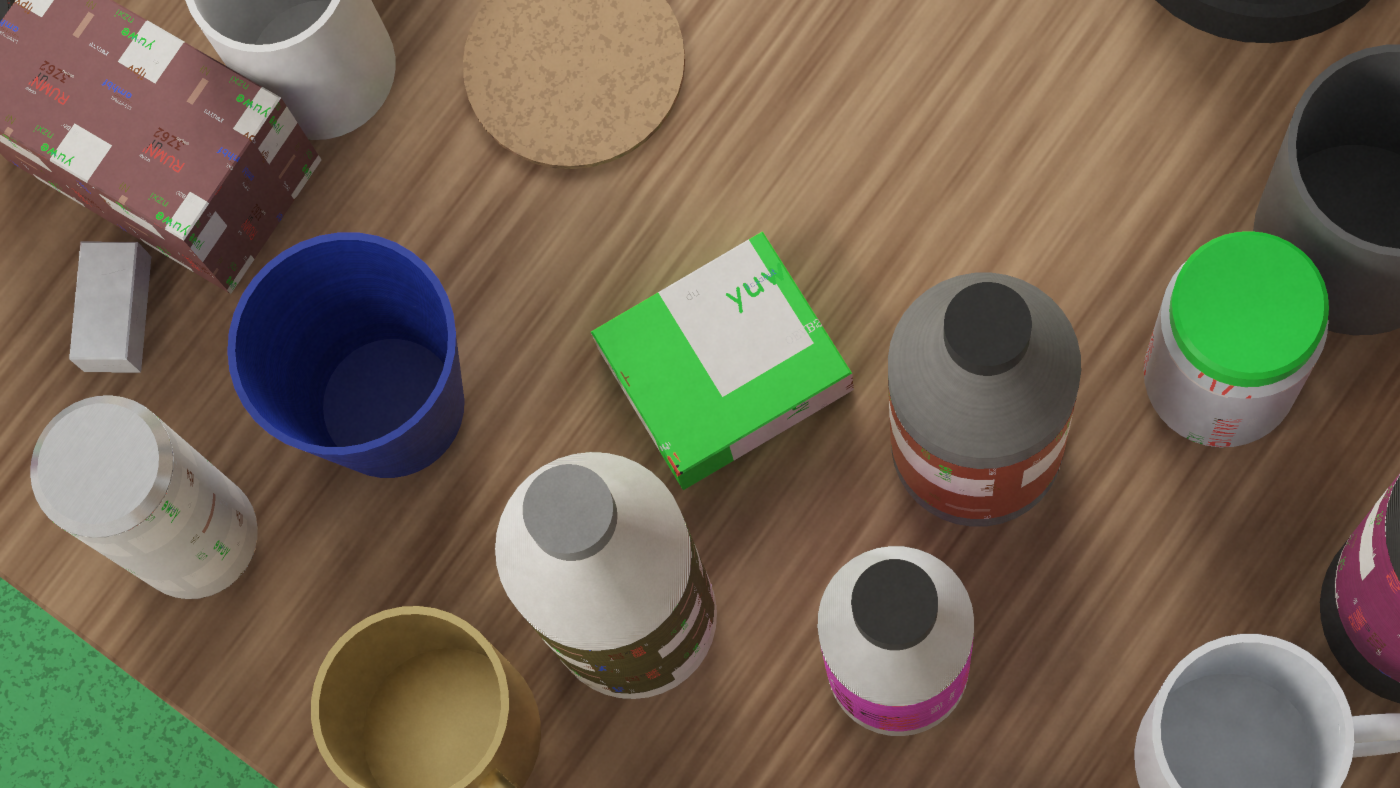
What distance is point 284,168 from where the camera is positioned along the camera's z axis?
1080 millimetres

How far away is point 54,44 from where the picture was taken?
41.46 inches

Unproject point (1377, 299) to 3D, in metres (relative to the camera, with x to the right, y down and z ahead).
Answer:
(0.262, -0.037, 1.006)

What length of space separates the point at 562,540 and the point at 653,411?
7.80 inches

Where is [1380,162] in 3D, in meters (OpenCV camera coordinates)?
(0.279, -0.095, 1.068)

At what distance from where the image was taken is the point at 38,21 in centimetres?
105.6

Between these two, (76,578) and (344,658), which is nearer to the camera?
(344,658)

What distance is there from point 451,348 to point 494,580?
120 mm

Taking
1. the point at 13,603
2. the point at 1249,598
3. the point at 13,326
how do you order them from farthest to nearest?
the point at 13,603 > the point at 13,326 > the point at 1249,598

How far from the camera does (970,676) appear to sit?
1.03 metres

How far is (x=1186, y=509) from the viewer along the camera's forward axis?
1.04 metres

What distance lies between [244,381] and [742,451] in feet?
0.67

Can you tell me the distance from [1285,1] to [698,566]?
0.34 m

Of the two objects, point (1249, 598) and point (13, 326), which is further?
point (13, 326)

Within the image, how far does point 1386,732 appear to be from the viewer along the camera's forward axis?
94.4 centimetres

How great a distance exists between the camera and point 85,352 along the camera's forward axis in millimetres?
1075

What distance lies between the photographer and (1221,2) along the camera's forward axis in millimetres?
1061
